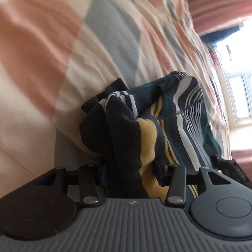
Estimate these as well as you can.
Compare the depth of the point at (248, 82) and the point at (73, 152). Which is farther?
point at (248, 82)
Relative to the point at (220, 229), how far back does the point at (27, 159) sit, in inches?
2.4
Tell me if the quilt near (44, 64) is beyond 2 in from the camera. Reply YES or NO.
YES
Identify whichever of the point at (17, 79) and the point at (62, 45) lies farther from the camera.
point at (62, 45)
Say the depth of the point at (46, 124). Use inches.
4.6
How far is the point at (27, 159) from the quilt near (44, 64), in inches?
3.5
